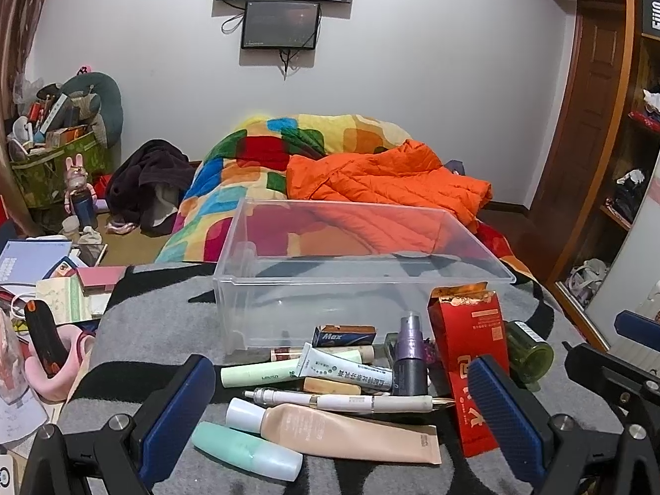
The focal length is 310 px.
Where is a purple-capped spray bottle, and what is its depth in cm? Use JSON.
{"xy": [410, 358], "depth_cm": 21.2}
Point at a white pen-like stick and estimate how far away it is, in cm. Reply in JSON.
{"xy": [341, 400], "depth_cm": 18.8}
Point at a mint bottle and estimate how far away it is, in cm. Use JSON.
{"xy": [247, 449], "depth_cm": 15.7}
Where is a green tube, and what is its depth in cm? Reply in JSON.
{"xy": [256, 375], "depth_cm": 20.9}
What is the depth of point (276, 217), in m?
0.346
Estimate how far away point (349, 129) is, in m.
0.930
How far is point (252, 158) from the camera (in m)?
0.814
